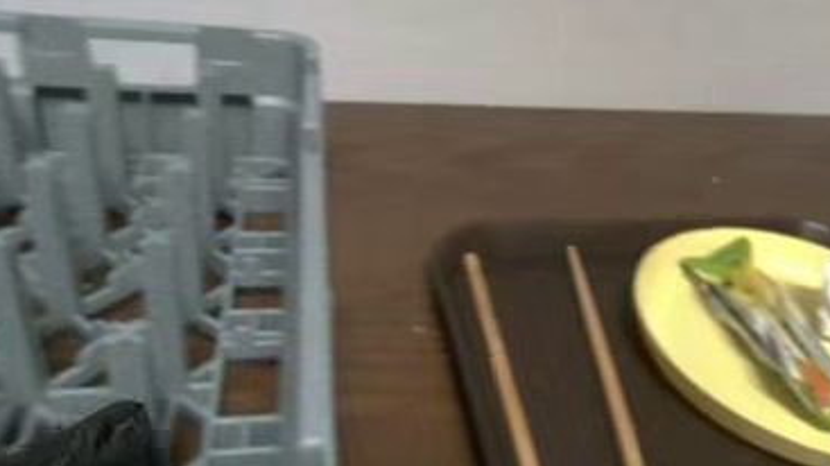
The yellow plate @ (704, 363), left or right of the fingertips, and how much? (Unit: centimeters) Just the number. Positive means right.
10.7
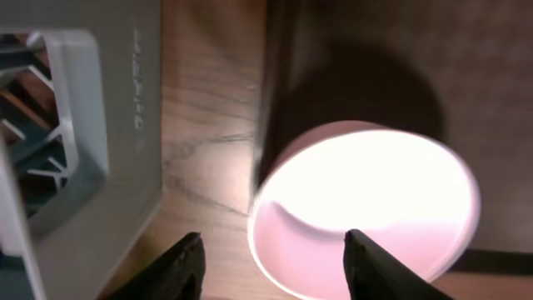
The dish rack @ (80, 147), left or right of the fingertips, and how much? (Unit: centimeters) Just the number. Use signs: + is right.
-7.4
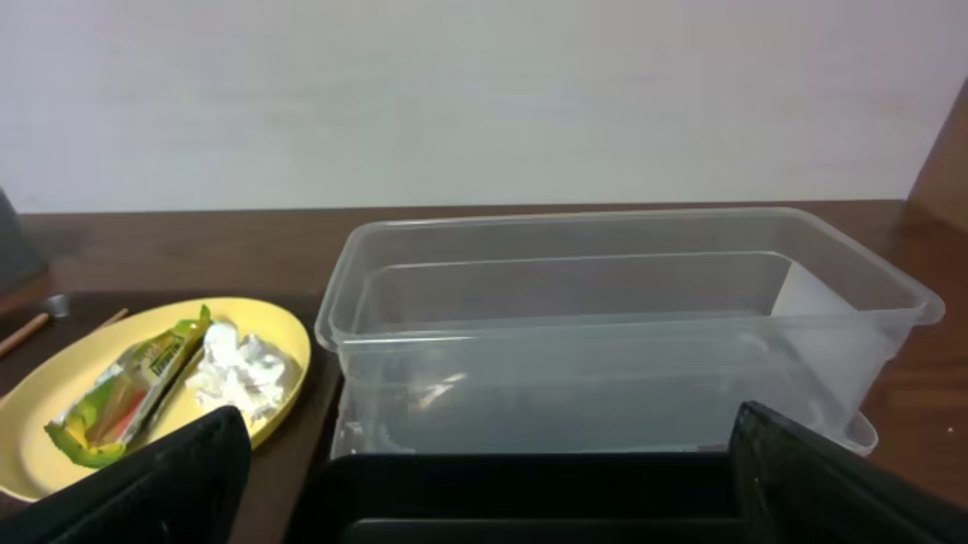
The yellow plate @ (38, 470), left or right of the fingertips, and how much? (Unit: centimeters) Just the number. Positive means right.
-25.5
